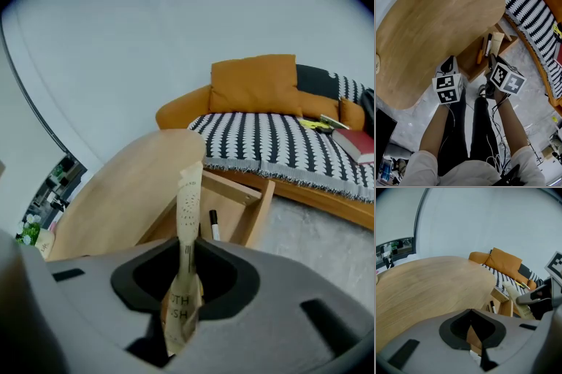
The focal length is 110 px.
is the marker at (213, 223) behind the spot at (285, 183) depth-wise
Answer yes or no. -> no
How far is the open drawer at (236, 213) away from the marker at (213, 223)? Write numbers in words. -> three inches
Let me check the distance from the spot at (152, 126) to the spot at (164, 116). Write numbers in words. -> fourteen inches
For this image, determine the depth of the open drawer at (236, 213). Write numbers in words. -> eleven inches
